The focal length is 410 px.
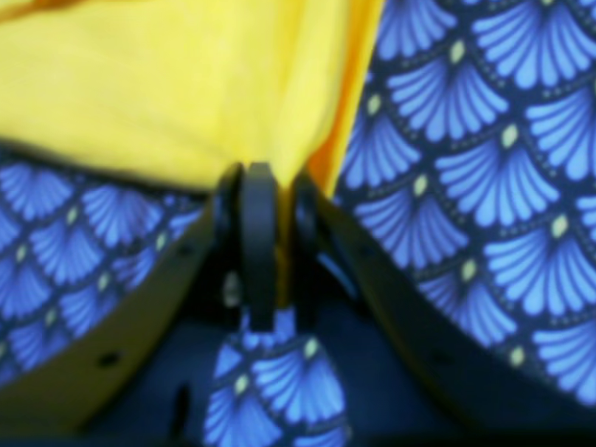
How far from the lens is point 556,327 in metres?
0.12

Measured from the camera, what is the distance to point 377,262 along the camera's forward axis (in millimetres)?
82

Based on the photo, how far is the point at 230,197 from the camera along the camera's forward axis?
96mm

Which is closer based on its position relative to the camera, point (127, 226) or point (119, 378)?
point (119, 378)

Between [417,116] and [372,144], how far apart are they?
15mm

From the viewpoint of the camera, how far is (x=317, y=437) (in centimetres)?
13.4

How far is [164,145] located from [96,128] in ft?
0.08

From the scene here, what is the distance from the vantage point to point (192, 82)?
120 mm

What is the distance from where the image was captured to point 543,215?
0.381ft

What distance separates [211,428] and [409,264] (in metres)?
0.09

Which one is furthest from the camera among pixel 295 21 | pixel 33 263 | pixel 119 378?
pixel 33 263

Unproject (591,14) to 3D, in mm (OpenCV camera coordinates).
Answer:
(78, -56, 110)

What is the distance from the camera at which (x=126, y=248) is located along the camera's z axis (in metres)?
0.14

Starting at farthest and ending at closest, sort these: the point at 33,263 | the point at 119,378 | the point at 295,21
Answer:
the point at 33,263 > the point at 295,21 > the point at 119,378

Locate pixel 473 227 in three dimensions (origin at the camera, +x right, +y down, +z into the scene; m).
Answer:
(0.051, 0.001, 0.120)

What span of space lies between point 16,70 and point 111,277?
0.252ft

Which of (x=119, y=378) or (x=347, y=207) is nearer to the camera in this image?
(x=119, y=378)

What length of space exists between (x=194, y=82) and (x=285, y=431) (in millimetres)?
116

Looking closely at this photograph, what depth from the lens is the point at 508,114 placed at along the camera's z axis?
4.54 inches

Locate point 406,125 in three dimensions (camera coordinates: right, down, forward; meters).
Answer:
(0.032, -0.029, 0.121)

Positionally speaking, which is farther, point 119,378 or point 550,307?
point 550,307

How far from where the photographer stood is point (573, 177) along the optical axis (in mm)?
114

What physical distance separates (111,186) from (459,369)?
0.12m
